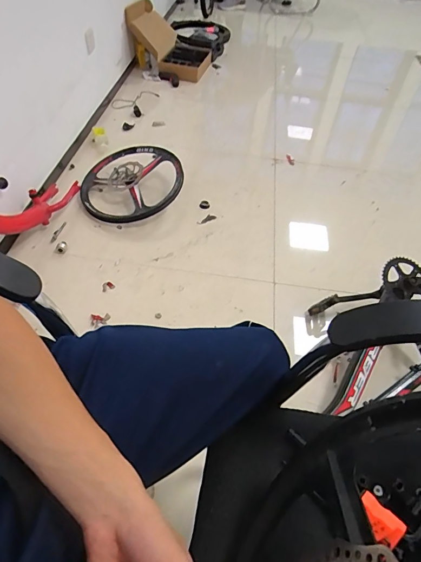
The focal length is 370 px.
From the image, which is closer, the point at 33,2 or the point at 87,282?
the point at 87,282

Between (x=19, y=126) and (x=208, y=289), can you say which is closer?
(x=208, y=289)

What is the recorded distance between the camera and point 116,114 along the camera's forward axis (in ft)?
6.300

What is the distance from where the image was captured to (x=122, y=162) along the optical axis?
1564mm

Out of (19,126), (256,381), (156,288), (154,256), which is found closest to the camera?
(256,381)

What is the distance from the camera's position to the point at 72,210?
1.388 metres

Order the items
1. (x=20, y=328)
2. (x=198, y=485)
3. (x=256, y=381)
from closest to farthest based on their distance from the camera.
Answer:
(x=20, y=328) → (x=256, y=381) → (x=198, y=485)

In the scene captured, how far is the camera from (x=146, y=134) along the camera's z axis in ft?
6.165

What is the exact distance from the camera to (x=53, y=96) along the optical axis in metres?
1.532

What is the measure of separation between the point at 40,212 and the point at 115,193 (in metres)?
0.314

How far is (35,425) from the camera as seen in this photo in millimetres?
306

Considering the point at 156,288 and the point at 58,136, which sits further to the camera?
the point at 58,136

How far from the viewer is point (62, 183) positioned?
1.540m

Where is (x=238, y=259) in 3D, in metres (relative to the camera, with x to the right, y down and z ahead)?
(0.103, -0.078, 1.338)

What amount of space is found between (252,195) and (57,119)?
2.908ft

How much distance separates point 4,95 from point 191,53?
147.1 cm

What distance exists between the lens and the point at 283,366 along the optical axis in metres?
0.515

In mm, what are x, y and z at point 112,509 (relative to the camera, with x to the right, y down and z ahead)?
(-81, 188, 302)

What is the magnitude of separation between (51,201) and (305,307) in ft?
3.479

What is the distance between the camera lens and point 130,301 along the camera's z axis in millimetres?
1157

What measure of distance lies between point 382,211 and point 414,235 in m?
0.181

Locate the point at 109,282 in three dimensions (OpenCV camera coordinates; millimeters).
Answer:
(-328, 6, 1192)

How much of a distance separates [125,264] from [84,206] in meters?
0.341
